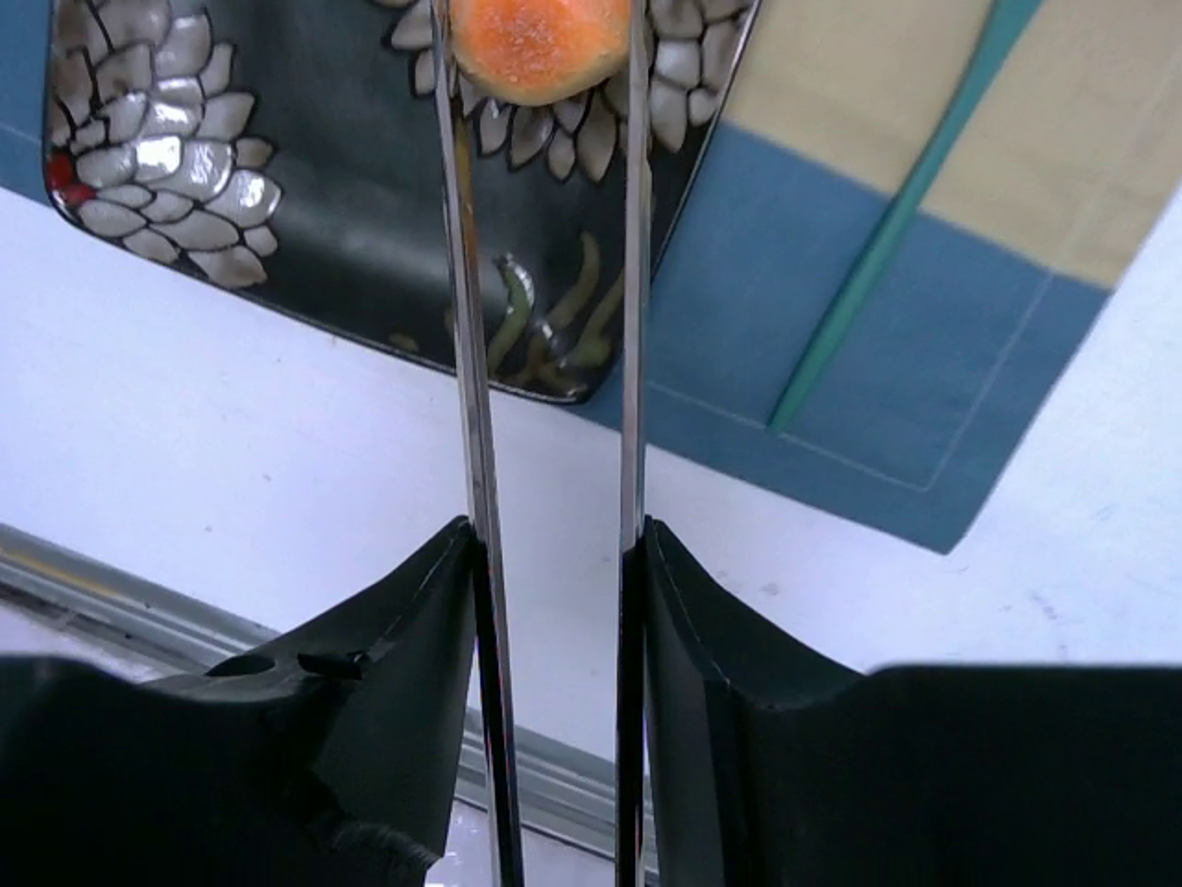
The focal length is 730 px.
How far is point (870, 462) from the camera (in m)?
0.261
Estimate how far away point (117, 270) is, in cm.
26.4
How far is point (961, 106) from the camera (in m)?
0.217
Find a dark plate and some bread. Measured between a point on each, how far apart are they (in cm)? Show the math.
Dark plate: at (248, 143), depth ≈ 23.4 cm
Bread: at (527, 50), depth ≈ 17.2 cm
Gap in the image plane ≈ 9.7 cm
Depth gap = 23.4 - 17.2 = 6.2 cm
Distance = √(gap in the image plane² + depth gap²) = √(9.7² + 6.2²) = 11.5 cm
